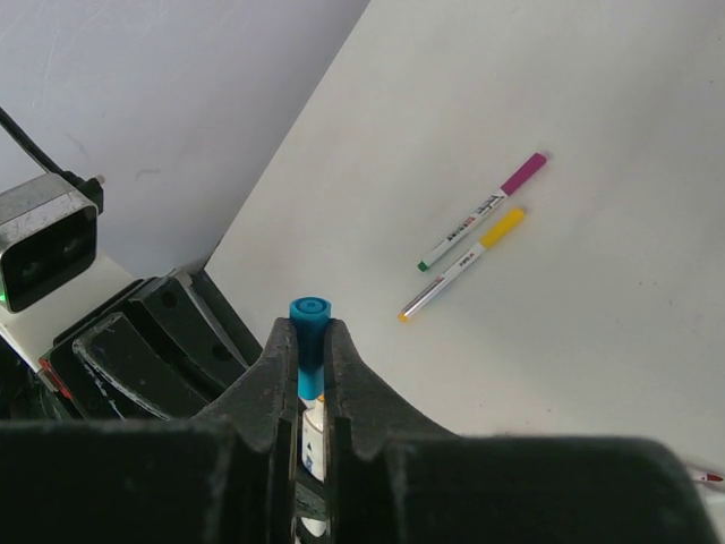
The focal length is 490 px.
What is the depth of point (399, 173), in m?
0.522
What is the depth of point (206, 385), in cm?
20.7
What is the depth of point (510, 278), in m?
0.400
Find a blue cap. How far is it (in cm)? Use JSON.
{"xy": [309, 311], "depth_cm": 13.6}
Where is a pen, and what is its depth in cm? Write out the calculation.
Position in the image: (517, 214)
Endpoints: (399, 319), (521, 210)
Apparent size = sqrt((521 - 399)^2 + (319 - 210)^2) = 164 px
Real size ≈ 14.2 cm
Distance = focal length * real size / apparent size = 490 * 14.2 / 164 = 42.4 cm
